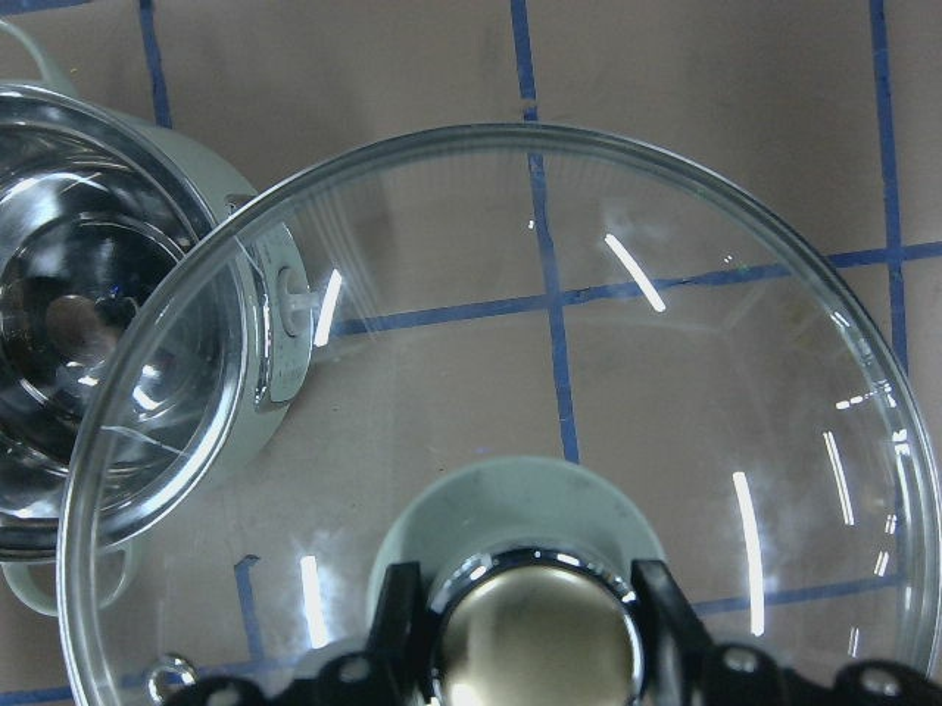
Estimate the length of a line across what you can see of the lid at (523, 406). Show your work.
Actual span ~ 24.0 cm
Edges: (86, 422), (908, 392)
Apparent span = sqrt((908 - 86)**2 + (422 - 392)**2) = 823 px
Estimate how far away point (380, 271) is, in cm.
46.5
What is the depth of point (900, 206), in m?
0.460
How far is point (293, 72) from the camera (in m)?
0.446
